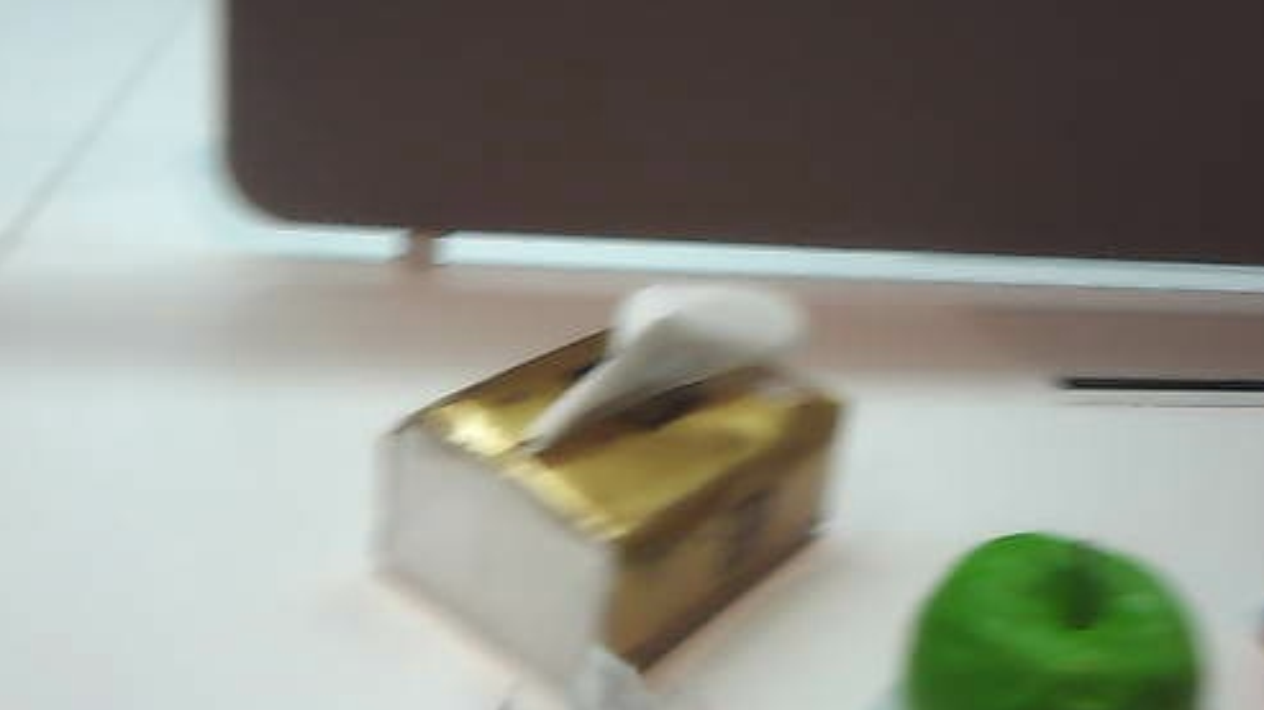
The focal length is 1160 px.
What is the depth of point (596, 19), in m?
0.578
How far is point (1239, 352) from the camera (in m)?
0.670
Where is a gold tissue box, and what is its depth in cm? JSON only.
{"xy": [614, 536], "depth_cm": 32.9}
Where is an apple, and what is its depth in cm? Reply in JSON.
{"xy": [1052, 657], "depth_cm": 29.5}
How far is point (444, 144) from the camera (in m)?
0.591
